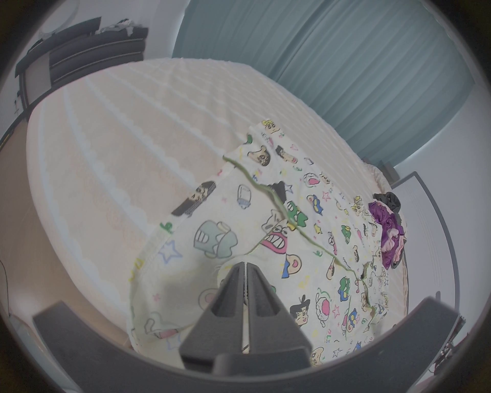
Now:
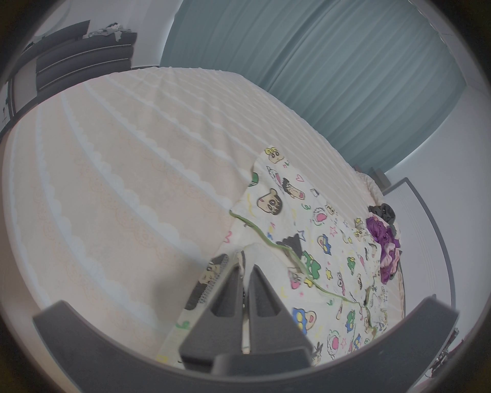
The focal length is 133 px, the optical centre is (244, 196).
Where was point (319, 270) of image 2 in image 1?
[306, 221]
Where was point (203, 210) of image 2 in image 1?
[201, 152]
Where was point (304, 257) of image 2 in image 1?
[289, 205]
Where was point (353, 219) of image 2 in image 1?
[352, 197]
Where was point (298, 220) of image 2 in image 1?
[288, 177]
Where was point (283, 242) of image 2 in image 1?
[268, 186]
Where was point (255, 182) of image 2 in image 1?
[249, 142]
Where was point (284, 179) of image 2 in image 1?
[278, 147]
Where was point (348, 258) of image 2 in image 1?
[343, 226]
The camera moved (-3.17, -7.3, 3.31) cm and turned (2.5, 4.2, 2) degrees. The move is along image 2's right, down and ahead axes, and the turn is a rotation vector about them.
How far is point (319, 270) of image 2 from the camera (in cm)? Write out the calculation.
Match in image 1: (306, 221)
Lens distortion: too large to triangulate
Depth by eye: about 18.2 cm
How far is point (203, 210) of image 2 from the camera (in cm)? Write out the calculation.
Match in image 1: (201, 152)
Lens distortion: small
Corrected for the turn = (201, 152) rotated by (-2.5, -4.2, -2) degrees = (189, 159)
Shift in y = 159 - 210 = -51 px
Pixels from centre = 159 - 196 = -37 px
Depth = (focal length * move down - pixels from centre * move ahead) / shift = (133 * (-7.3) - (-37) * 3.31) / (-51) = (-970.9 - (-122.47)) / (-51) = -848.43 / (-51) = 16.6 cm
